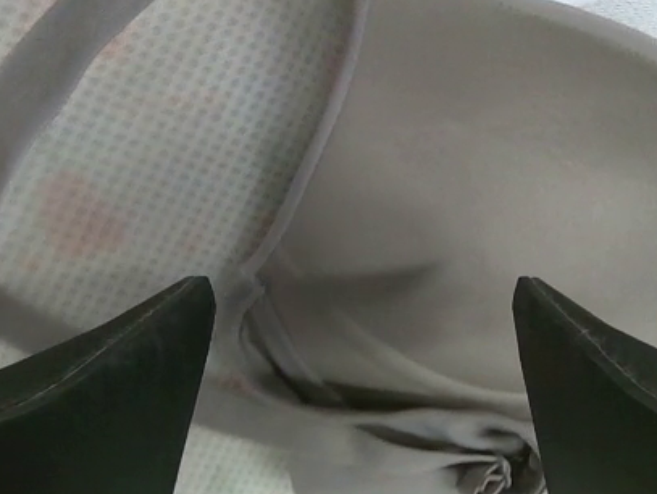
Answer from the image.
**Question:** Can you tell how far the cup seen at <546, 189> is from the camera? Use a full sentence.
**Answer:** The cup seen at <546, 189> appears at a camera distance of 6.1 in.

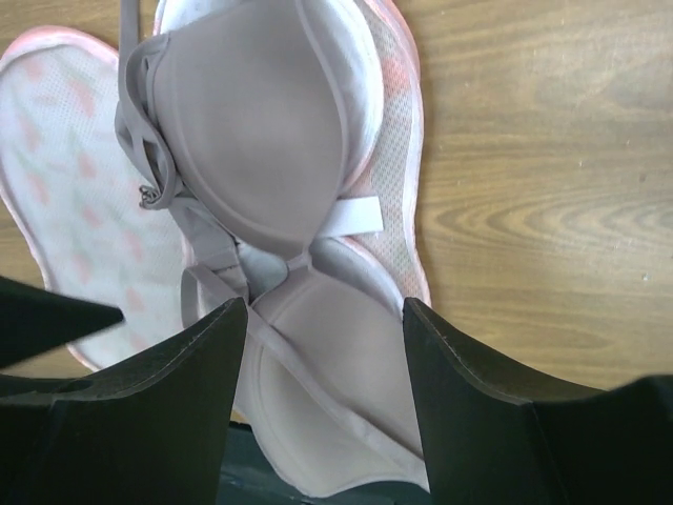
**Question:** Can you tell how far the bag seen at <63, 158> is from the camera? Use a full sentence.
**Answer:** The bag seen at <63, 158> appears at a camera distance of 13.1 in.

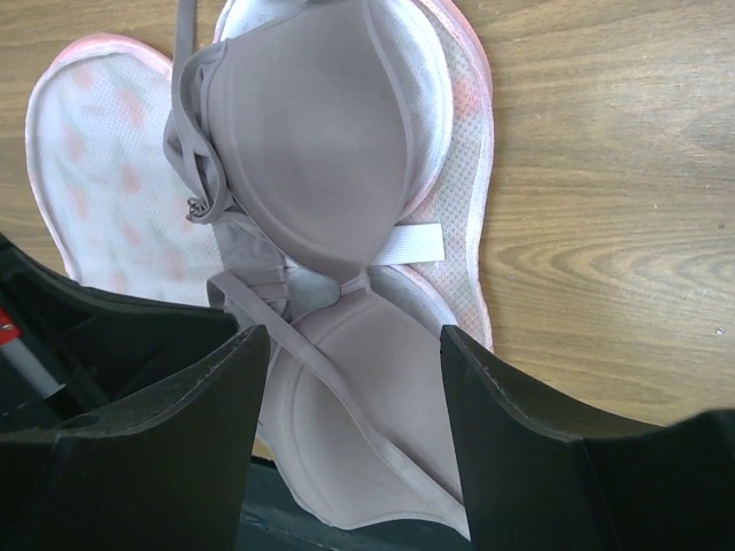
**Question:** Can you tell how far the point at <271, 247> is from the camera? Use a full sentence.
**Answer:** The point at <271, 247> appears at a camera distance of 11.2 in.

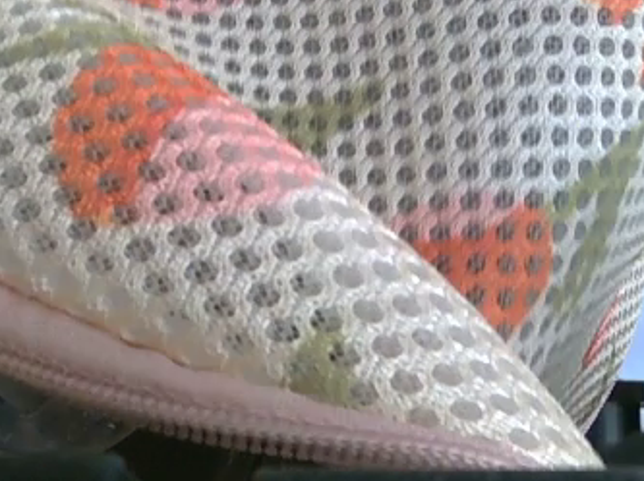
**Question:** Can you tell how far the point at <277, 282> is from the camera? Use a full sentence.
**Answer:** The point at <277, 282> appears at a camera distance of 2.9 in.

